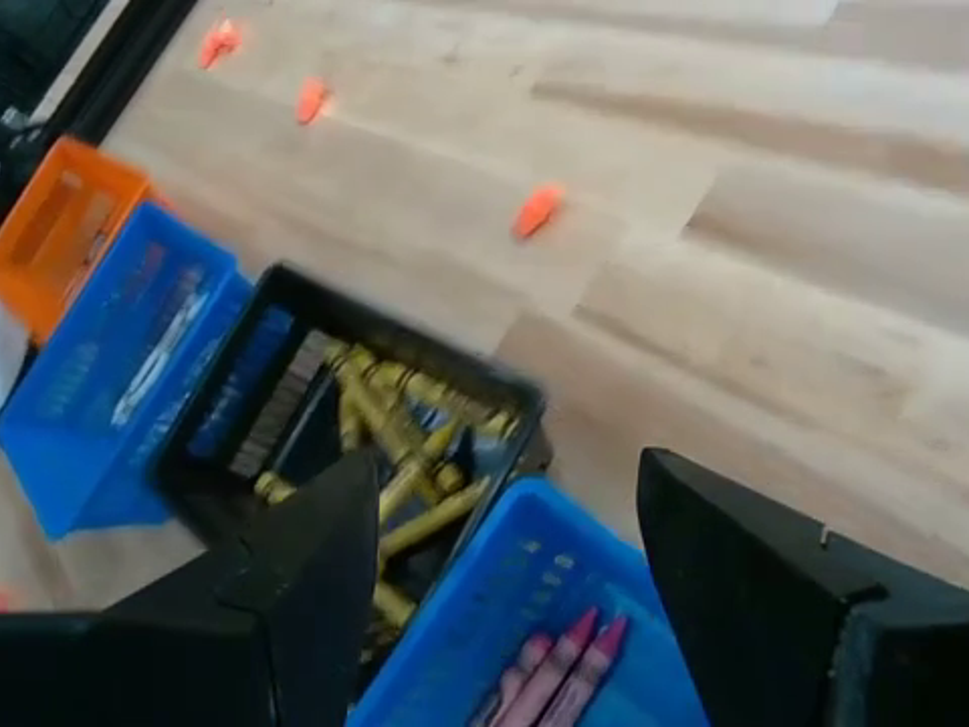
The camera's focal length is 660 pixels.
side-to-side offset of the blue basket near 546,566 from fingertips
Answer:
Right: 0.7 inches
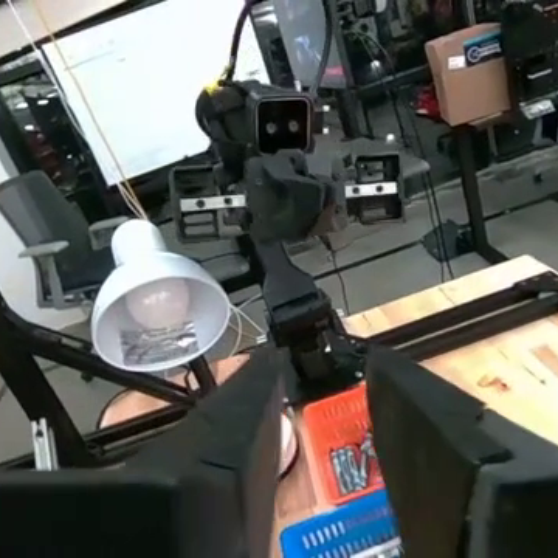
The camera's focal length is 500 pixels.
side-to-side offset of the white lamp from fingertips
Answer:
Left: 5.1 inches
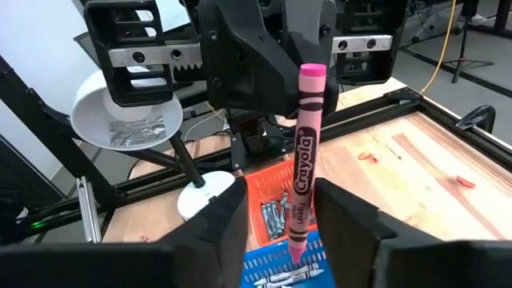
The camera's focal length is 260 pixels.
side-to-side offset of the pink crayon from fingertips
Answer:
Right: 0.3 inches
